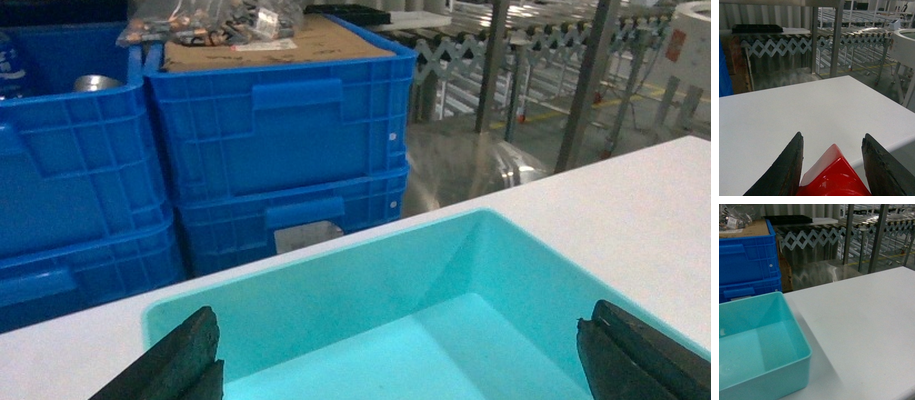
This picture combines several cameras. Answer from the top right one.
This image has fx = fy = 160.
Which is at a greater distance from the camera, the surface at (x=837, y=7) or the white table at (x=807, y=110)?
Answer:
The surface at (x=837, y=7) is the more distant one.
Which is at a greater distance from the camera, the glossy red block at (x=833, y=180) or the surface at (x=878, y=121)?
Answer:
The surface at (x=878, y=121) is the more distant one.
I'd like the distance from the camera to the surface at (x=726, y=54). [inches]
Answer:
40.1 inches or so.
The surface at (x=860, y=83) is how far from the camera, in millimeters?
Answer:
827 millimeters.
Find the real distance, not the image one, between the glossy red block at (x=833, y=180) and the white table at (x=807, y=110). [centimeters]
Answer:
Estimated: 52.8 centimeters.
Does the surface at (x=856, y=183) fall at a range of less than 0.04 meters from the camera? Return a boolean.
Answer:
false
